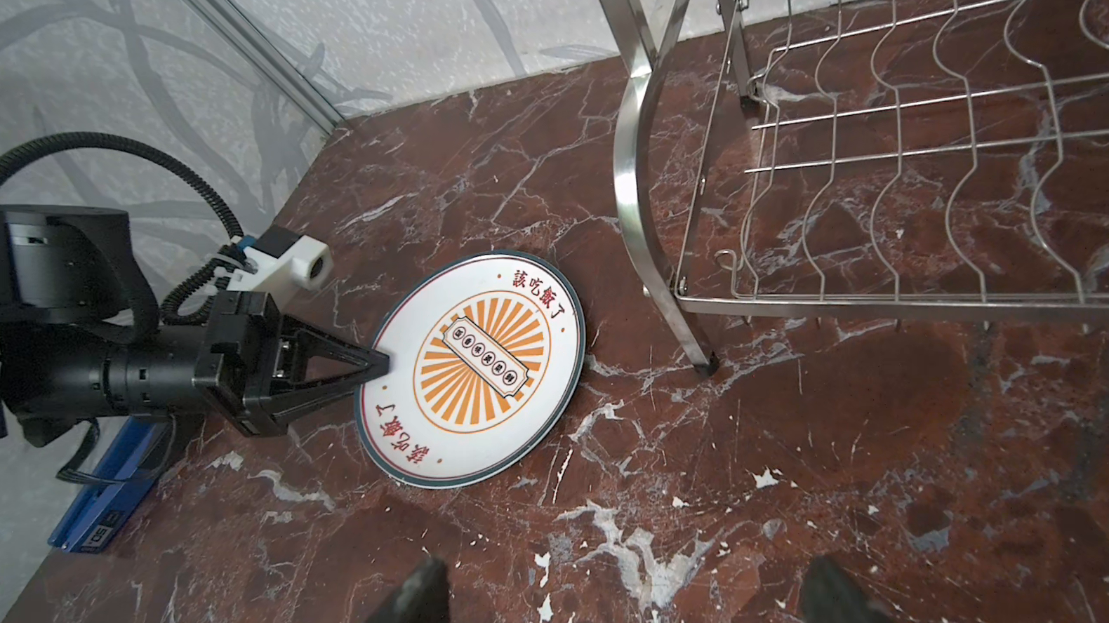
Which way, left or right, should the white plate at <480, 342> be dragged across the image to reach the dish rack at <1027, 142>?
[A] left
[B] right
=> [B] right
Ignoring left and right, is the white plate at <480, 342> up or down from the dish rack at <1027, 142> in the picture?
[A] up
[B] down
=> [B] down
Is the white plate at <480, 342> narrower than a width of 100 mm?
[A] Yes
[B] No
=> [B] No
